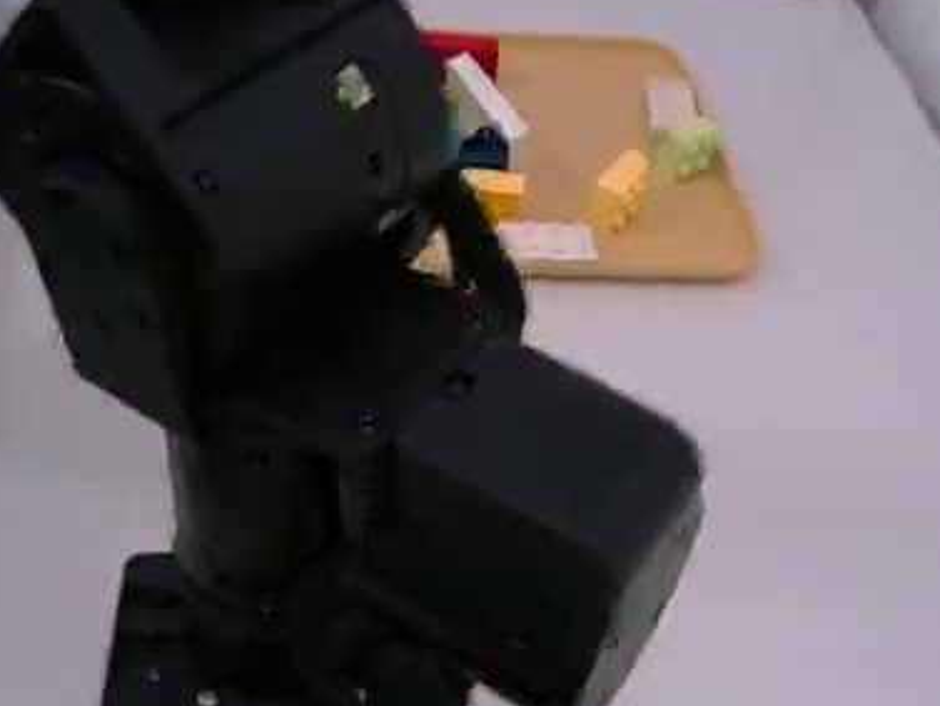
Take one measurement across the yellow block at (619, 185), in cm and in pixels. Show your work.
Actual span ≈ 5.5 cm
Endpoints: (607, 229), (630, 150)
Span in the image = √((630 - 607)² + (229 - 150)²) = 82 px
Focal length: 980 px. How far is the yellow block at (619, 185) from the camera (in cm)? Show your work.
Depth = focal length × actual span / span in the image = 980 × 5.5 / 82 = 65.7 cm
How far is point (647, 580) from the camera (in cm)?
17.3
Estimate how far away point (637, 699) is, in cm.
42.4
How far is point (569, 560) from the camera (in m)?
0.17
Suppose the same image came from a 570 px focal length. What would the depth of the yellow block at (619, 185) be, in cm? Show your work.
Depth = focal length × actual span / span in the image = 570 × 5.5 / 82 = 38.2 cm
